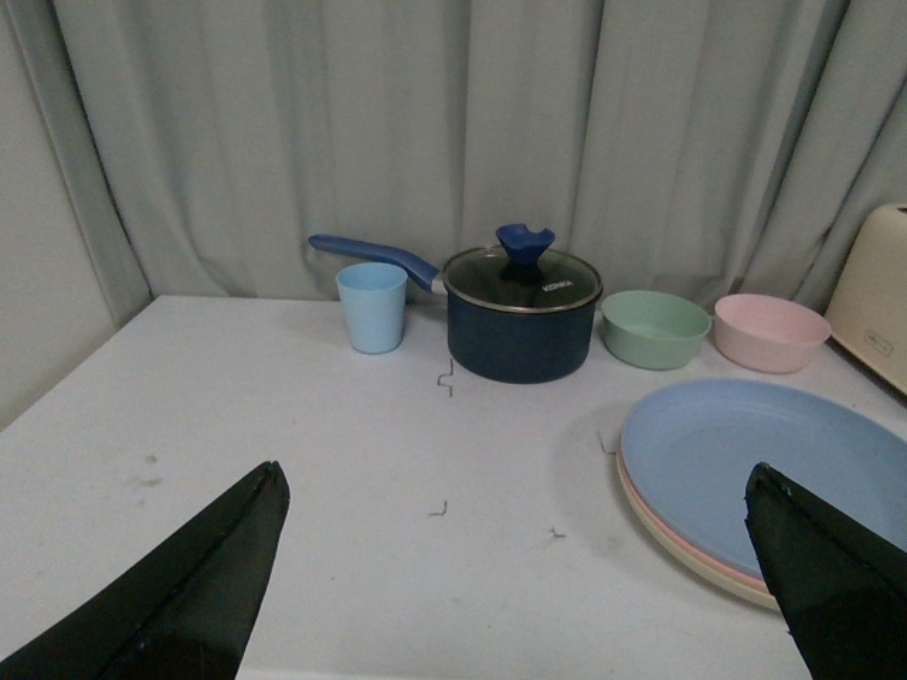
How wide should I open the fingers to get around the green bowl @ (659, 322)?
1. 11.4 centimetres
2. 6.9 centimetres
1
